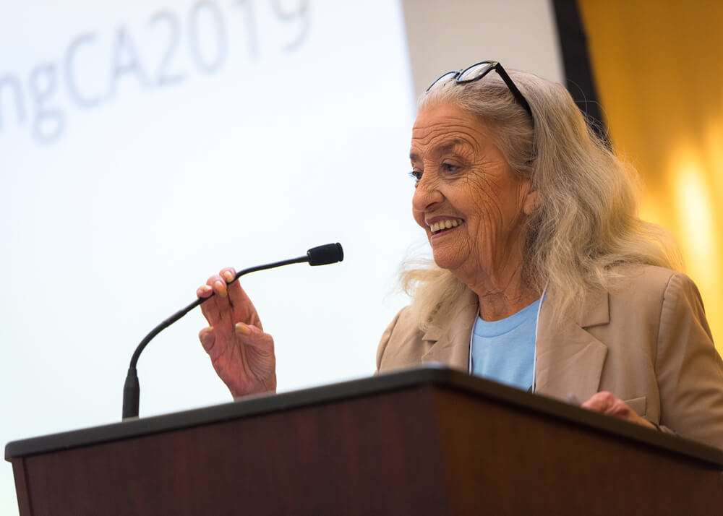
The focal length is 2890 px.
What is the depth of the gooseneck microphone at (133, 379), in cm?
303.2
